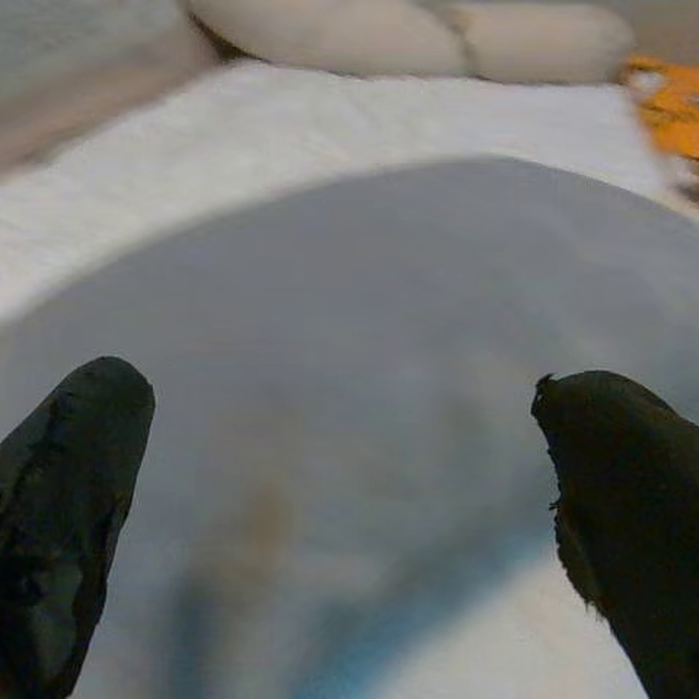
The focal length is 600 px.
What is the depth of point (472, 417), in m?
0.203
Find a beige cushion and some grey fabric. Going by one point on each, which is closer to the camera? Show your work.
Beige cushion: at (519, 42), depth ≈ 94.5 cm
Grey fabric: at (344, 341), depth ≈ 20.2 cm
Compare the depths: 20.2 < 94.5
Closer: grey fabric
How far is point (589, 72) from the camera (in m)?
0.939
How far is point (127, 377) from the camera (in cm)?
9.5
